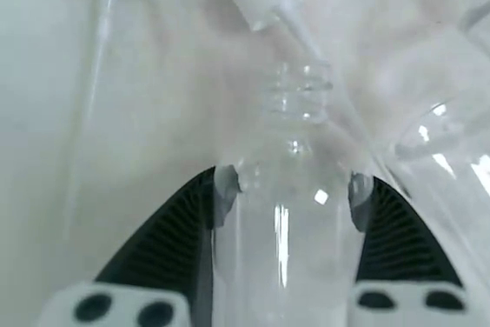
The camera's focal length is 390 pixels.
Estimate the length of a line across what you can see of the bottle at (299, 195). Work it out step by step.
Actual span ~ 4.7 cm
Edge pixels: (214, 194), (369, 196)
Span in the image = sqrt((369 - 214)**2 + (196 - 194)**2) = 155 px
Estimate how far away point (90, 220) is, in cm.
14.8
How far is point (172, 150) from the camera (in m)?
0.148
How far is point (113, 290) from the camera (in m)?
0.078
